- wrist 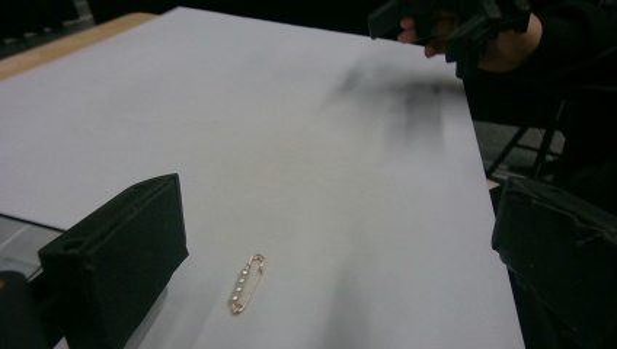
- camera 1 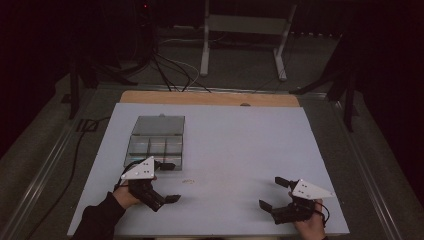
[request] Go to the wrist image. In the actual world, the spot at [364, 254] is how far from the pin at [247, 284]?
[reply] Approximately 3.1 inches.
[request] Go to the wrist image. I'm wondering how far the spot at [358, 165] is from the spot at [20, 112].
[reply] Approximately 12.5 inches.
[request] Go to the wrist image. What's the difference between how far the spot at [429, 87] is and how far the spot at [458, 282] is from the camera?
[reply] Approximately 8.4 inches.
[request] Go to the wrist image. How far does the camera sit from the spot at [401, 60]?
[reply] Approximately 18.7 inches.
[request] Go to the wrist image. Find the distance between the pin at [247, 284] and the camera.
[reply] Approximately 7.2 inches.
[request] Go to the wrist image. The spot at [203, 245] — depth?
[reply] Approximately 7.9 inches.
